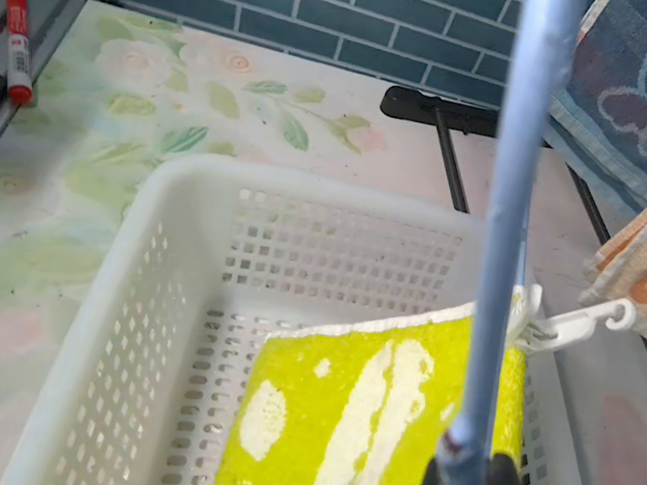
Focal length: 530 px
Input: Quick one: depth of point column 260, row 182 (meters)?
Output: 0.380 m.
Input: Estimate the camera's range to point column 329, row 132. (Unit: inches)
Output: 22.9 in.
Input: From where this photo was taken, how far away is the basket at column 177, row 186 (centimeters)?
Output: 36.3 cm.
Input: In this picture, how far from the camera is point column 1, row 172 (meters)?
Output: 0.467 m.
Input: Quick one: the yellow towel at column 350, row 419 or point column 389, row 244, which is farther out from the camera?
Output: Point column 389, row 244.
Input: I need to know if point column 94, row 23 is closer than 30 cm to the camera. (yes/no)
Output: No.
